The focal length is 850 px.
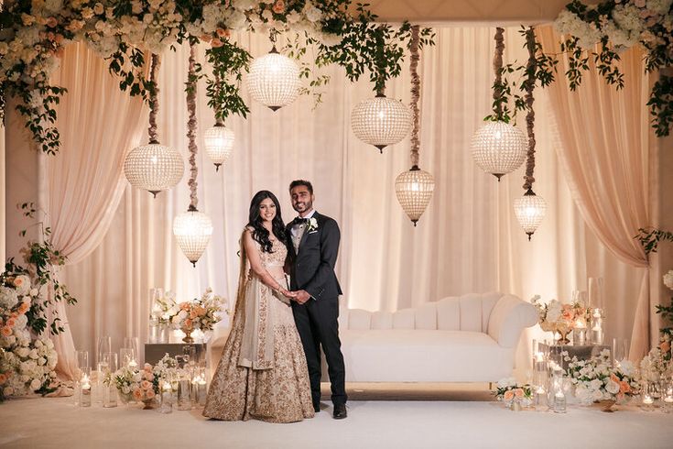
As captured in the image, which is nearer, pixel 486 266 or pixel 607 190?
pixel 607 190

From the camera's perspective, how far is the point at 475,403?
6266mm

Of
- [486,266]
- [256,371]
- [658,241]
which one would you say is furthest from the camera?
[486,266]

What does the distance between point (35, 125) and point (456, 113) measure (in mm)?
4116

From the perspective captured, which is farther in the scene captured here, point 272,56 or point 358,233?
point 358,233

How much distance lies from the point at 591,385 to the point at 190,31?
3.75 metres

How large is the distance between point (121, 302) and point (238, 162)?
6.04 ft

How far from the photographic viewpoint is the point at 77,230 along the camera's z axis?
277 inches

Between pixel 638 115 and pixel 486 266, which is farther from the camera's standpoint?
pixel 486 266

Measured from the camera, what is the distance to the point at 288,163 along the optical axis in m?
8.70

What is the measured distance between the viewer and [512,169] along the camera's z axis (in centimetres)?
645

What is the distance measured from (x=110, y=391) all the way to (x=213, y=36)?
2.67m

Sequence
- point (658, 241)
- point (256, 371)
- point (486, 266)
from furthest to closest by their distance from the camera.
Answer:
point (486, 266) → point (658, 241) → point (256, 371)

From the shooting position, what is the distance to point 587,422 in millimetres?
5562

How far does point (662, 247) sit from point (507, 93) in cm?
176

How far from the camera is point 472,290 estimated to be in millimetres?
8570

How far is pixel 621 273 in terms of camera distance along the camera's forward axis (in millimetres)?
8422

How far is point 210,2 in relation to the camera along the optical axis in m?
6.05

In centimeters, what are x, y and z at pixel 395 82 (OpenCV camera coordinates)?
(60, -146, 875)

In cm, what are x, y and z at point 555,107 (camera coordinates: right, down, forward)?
(185, -99, 724)

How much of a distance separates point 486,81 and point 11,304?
5020mm

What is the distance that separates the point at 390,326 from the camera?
7.30m

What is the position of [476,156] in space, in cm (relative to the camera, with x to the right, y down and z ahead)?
(105, -51, 643)
